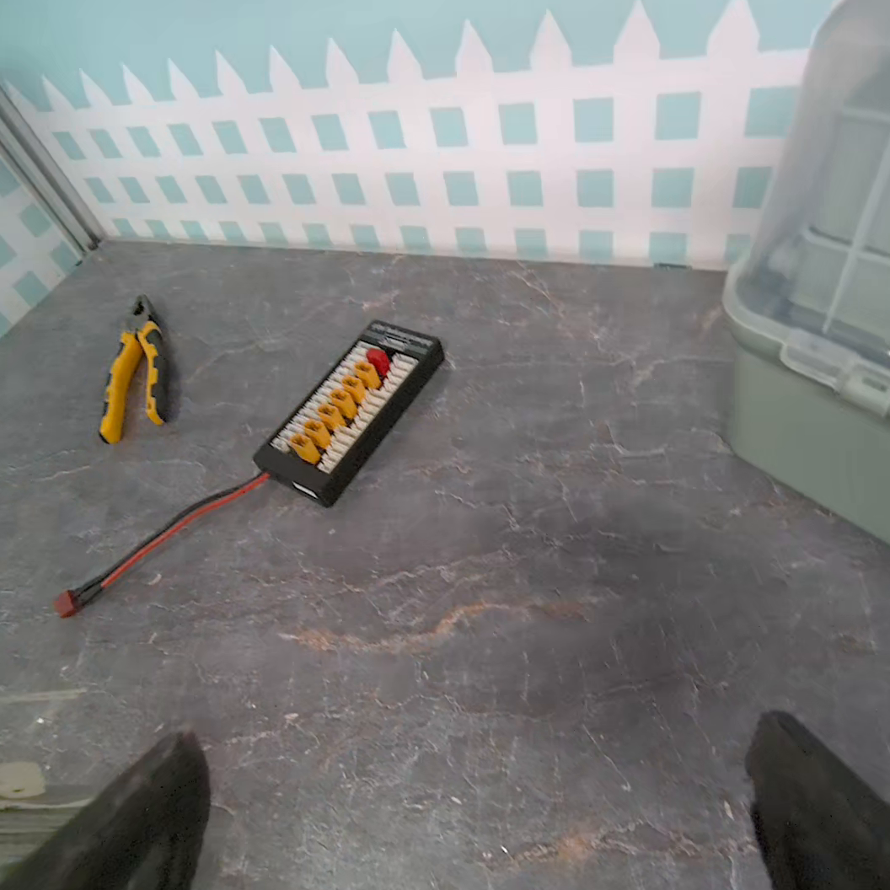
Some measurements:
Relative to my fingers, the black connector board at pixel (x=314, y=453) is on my left.
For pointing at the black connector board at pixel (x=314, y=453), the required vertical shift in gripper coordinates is down.
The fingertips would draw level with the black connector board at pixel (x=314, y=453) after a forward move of 283 millimetres.
